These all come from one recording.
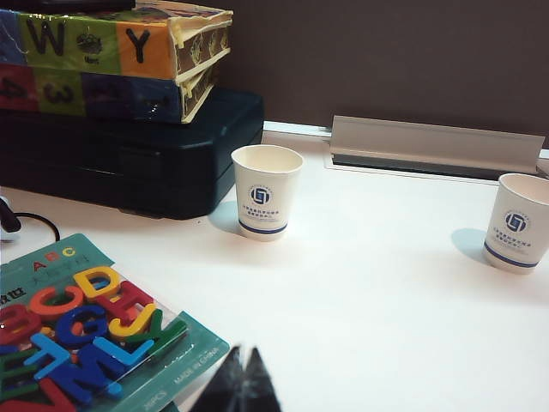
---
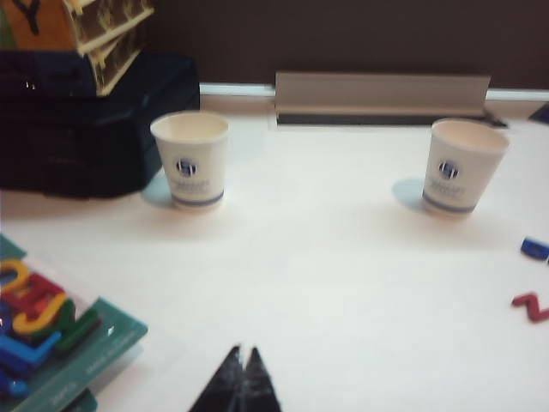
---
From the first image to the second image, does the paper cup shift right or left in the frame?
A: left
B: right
B: right
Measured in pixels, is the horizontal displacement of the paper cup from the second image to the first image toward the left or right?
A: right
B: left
B: left
